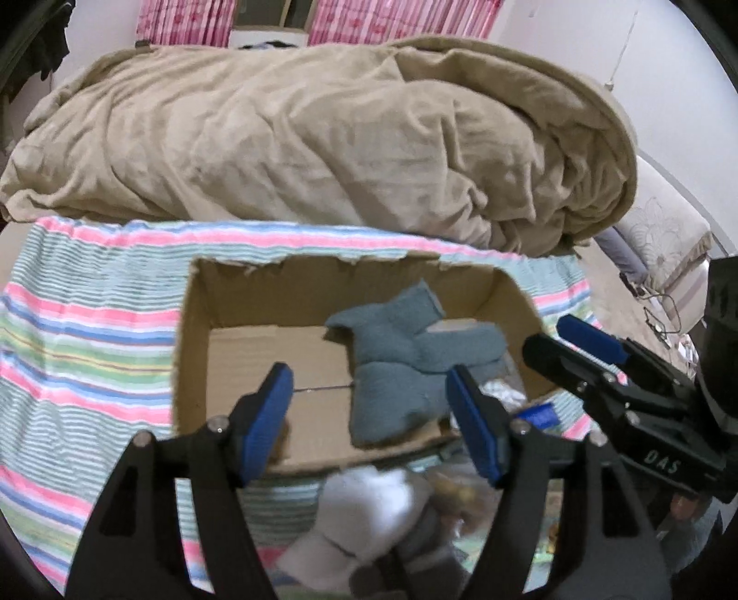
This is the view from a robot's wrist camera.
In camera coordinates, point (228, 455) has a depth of 0.065 m.
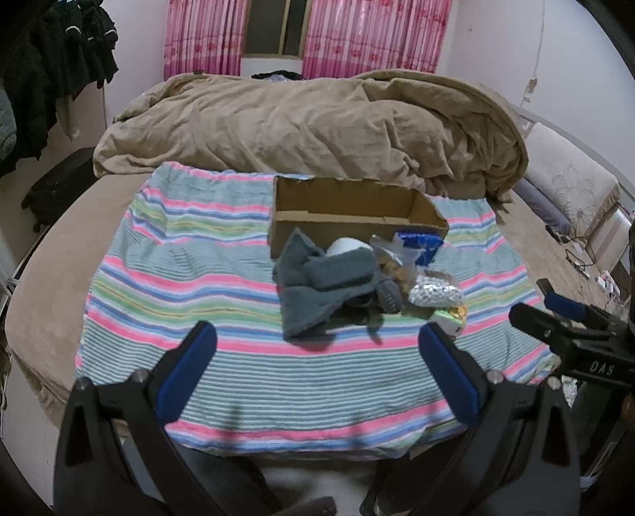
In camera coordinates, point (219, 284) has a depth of 0.268 m.
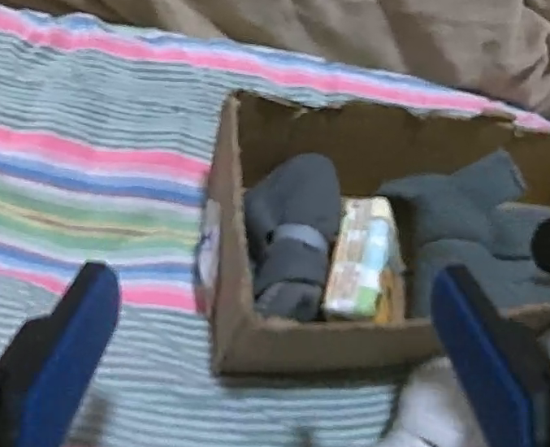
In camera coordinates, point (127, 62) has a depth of 0.298 m.
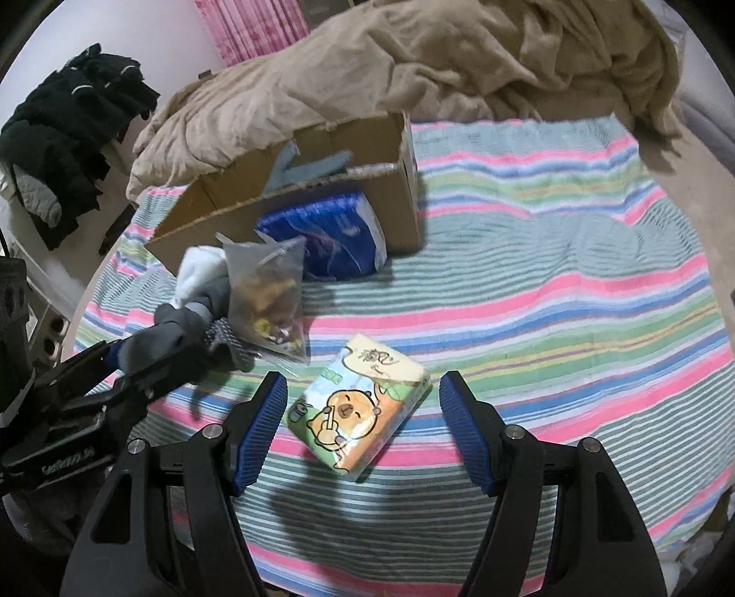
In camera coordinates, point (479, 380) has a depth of 0.133 m.
